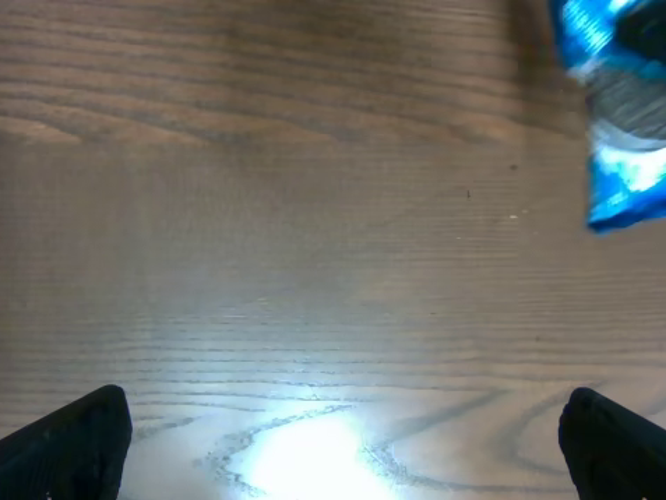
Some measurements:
Operator: I need the distance between the fingertips and the blue packet @ [654, 180]. Give it in mm. Roughly is fine.
Robot: ~223 mm
